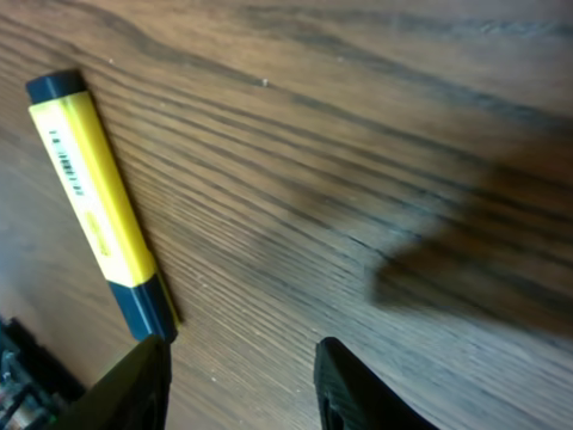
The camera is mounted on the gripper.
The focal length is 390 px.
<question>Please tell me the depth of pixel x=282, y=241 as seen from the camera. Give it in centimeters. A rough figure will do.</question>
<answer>Roughly 11 cm</answer>
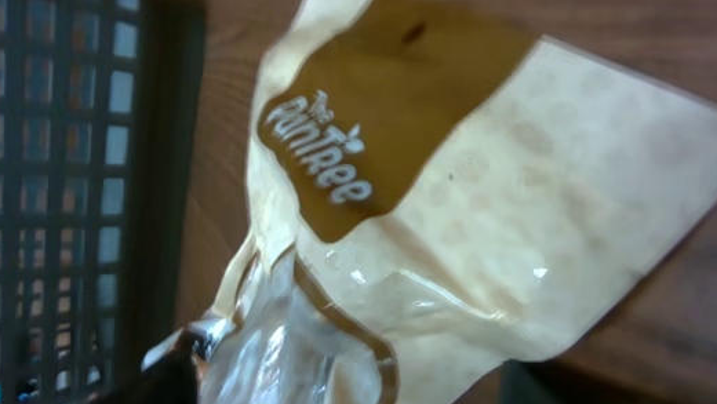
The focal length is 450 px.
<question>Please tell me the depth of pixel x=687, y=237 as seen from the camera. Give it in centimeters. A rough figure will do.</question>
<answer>Roughly 7 cm</answer>
